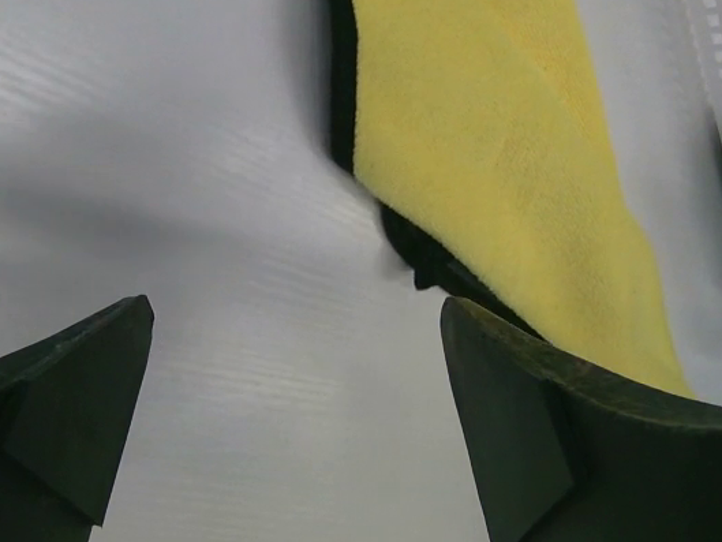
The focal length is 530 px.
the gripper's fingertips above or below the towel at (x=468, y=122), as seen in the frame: below
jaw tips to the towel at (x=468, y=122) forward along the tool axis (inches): 3.8
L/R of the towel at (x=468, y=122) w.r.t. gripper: right
